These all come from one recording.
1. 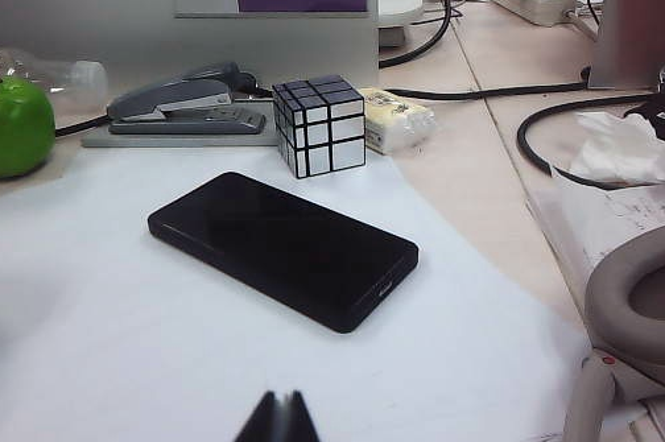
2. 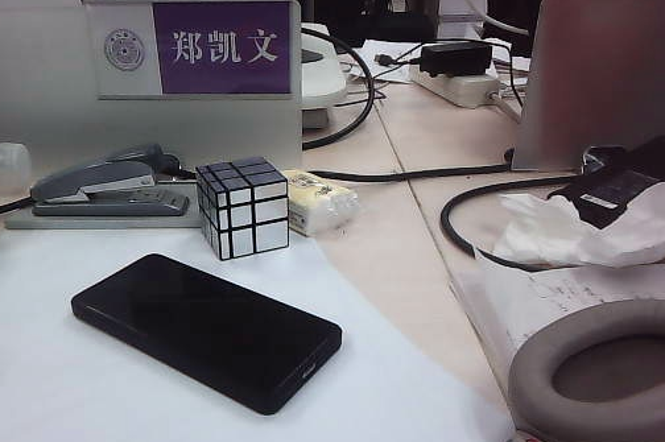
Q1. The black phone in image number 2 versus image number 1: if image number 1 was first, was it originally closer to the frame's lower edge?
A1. no

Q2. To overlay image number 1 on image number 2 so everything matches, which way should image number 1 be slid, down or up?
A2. down

